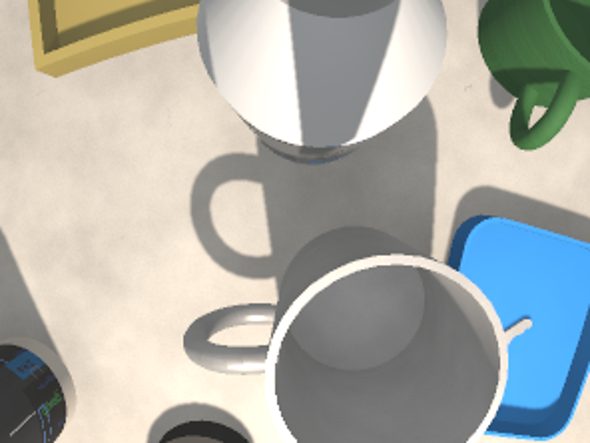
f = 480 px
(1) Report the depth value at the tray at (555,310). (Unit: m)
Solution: ~0.249 m
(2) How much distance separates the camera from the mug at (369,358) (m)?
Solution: ~0.251 m
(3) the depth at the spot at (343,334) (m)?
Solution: ~0.250 m
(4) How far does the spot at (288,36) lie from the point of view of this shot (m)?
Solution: ~0.091 m
